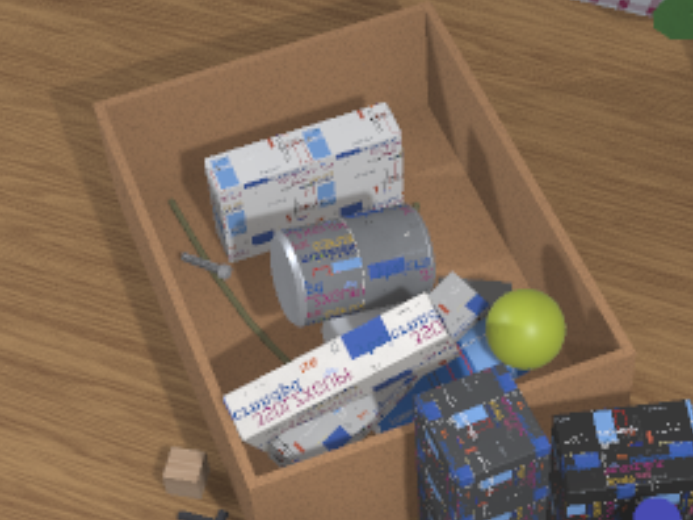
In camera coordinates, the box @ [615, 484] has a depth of 114 cm.
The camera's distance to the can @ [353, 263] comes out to 128 cm.
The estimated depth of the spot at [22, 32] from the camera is 167 cm.
